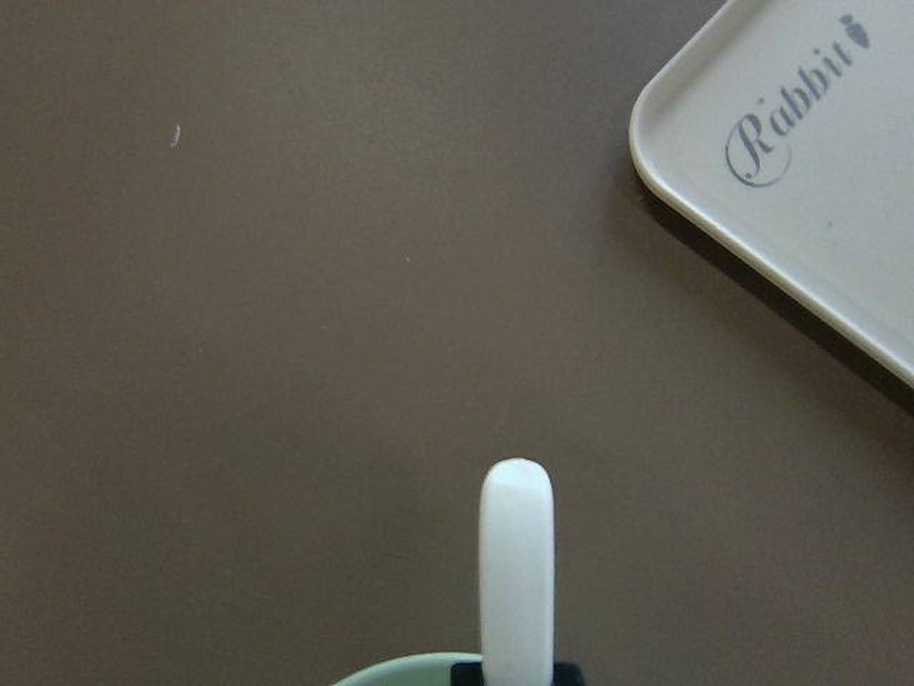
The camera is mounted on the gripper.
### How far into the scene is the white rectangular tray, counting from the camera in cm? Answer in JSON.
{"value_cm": 26.4}

